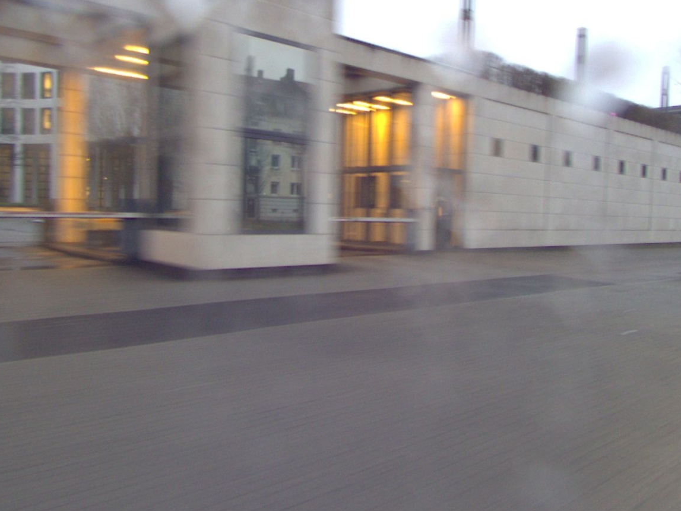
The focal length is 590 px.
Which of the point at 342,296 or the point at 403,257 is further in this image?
the point at 403,257

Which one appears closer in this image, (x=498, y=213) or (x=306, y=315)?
(x=306, y=315)

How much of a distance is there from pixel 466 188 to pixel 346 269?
8.15 metres

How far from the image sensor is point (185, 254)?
425 inches

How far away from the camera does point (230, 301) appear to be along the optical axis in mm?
8162

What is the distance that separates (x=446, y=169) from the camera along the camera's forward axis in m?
18.4

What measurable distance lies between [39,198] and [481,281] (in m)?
12.4

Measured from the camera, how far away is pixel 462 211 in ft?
63.2

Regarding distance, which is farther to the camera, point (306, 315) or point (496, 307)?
point (496, 307)

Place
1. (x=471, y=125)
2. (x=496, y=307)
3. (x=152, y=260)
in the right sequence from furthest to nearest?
1. (x=471, y=125)
2. (x=152, y=260)
3. (x=496, y=307)

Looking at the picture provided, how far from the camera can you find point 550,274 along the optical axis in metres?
13.4

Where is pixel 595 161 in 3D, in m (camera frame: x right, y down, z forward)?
(10.46, -3.71, 24.27)

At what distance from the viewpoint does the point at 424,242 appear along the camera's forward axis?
1771cm

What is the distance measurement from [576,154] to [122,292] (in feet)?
64.8

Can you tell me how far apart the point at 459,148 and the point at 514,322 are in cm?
1253

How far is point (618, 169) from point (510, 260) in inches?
505

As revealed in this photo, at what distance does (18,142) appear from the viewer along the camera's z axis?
6131cm

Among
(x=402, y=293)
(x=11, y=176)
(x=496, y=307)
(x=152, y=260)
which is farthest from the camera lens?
(x=11, y=176)

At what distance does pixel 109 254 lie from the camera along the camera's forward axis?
12486mm

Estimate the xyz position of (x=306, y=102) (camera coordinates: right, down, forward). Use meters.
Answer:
(-0.68, -2.90, 11.51)

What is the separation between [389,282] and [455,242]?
29.9ft

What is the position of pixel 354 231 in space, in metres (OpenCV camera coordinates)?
(0.57, -0.92, 23.29)

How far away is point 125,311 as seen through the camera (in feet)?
23.5
